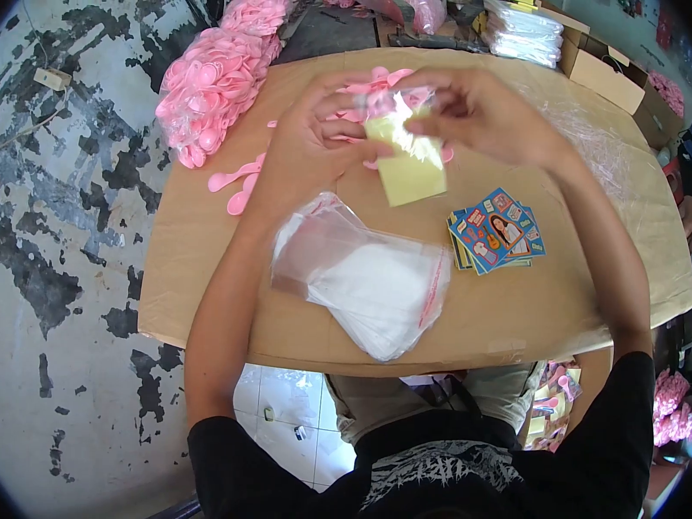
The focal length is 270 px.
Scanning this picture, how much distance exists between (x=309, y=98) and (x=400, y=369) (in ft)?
0.863

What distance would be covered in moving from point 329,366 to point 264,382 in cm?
98.0

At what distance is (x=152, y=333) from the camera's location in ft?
1.063

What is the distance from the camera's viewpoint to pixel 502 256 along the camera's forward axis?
233 millimetres

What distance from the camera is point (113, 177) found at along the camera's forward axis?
2.073 ft

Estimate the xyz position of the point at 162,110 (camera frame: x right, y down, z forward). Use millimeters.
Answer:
(-304, -247, 311)

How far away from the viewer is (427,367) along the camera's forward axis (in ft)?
0.817

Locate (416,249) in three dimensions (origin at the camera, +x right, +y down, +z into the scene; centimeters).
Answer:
(7.2, -1.0, 26.7)

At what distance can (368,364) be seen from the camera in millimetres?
258

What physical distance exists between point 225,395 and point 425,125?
338 millimetres

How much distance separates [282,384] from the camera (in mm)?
1052

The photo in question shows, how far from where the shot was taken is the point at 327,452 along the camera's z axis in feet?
3.144

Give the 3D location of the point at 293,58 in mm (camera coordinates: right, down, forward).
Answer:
(-128, -499, 511)

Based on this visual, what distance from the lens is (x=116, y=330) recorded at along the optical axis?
659 millimetres

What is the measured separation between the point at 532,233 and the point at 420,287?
0.467 feet

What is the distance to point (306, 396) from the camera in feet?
3.450
